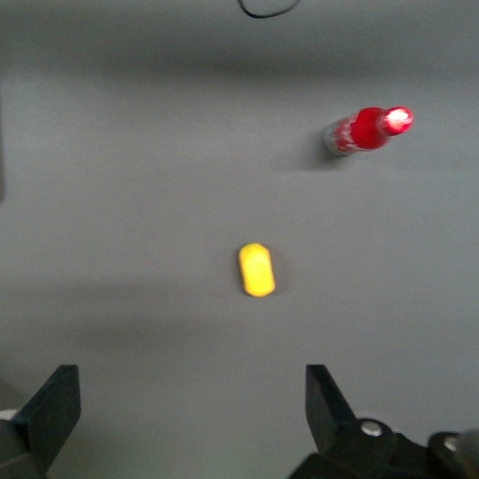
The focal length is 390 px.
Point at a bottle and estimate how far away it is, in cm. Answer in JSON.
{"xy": [365, 130], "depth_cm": 43.8}
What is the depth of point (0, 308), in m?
0.615
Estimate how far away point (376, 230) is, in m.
0.590
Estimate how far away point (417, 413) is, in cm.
63.7
